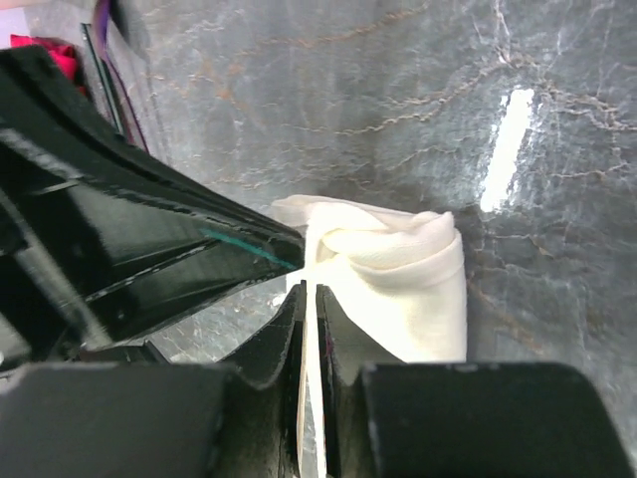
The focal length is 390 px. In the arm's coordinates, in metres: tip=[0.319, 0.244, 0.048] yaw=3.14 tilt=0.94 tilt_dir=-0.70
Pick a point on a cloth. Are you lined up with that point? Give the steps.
Cloth: pixel (392, 264)
Going straight down, the gripper lands at: (343, 280)
Offset right in the image ≈ 0.022 m
Offset up in the image ≈ 0.012 m
Image right, in the arm's axes = (cos(yaw), sin(yaw)) = (cos(3.14), sin(3.14)) = (-1.000, 0.002)
Image up, in the arm's axes = (-sin(yaw), cos(yaw)) = (-0.002, -1.000)
Move = offset right × image right + offset up × image up = 0.022 × (-1.000, 0.002) + 0.012 × (-0.002, -1.000) = (-0.022, -0.012) m
Target = tip + move = (0.319, 0.244) + (-0.022, -0.012) = (0.297, 0.232) m
Length of the move = √((-0.022)² + (-0.012)²) = 0.025 m
Lined up (within 0.02 m)? 0.025 ≥ 0.02, so no
